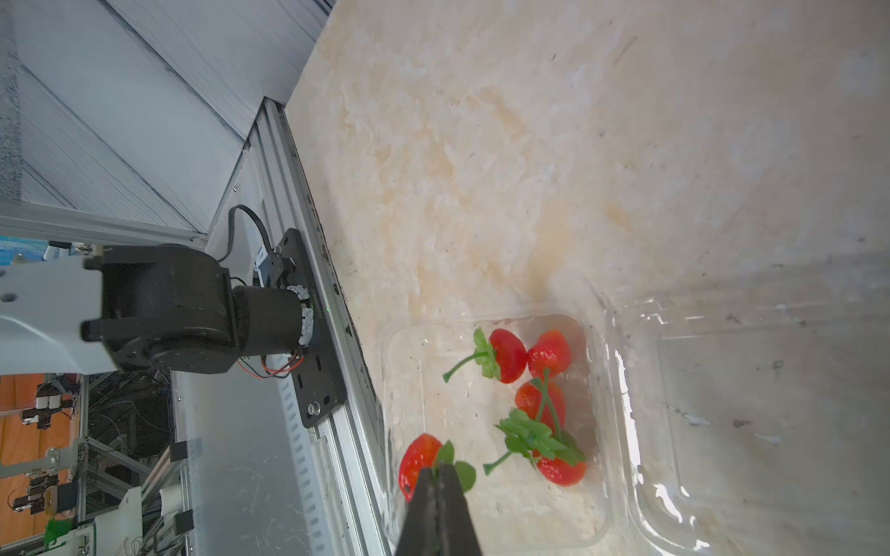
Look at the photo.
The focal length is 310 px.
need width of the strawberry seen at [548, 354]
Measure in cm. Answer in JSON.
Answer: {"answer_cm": 2.2}
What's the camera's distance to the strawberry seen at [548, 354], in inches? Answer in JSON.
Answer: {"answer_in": 6.2}
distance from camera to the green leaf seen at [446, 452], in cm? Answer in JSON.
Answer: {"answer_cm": 14.5}
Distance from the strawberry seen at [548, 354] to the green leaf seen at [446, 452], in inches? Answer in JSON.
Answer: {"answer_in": 2.6}
